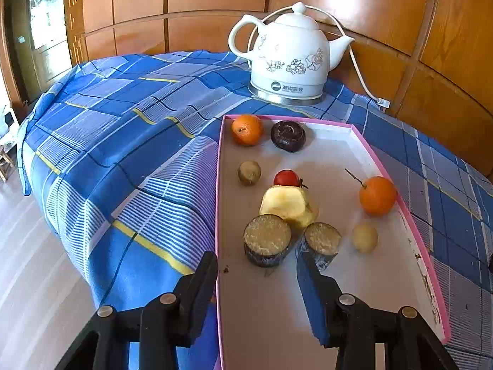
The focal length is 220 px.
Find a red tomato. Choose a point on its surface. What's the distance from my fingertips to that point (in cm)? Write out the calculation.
Where the fingertips would meet: at (255, 256), depth ~ 13.1 cm
Red tomato: at (287, 178), depth ~ 20.8 cm
Ahead = object depth - fingertip depth = 20.8 - 13.1 = 7.7 cm
Right of the fingertips ~ 3.0 cm
Down from the fingertips ~ -5.6 cm
Total distance = sqrt(ahead**2 + right**2 + down**2) = sqrt(7.7**2 + 3.0**2 + (-5.6)**2) = 10.0 cm
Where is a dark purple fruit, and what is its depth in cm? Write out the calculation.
Location: (288, 136)
Edge pixels: (270, 136), (305, 136)
Span in pixels = 305 - 270 = 35 px
Actual span ~ 4.4 cm
Depth = focal length * actual span / span in pixels = 220 * 4.4 / 35 = 27.7 cm
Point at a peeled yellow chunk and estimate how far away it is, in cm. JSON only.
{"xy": [288, 202], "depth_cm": 17.3}
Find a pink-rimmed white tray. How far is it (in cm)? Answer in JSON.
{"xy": [275, 331], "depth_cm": 13.8}
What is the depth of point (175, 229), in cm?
17.2
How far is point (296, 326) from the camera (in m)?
0.141
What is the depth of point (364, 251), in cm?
17.5
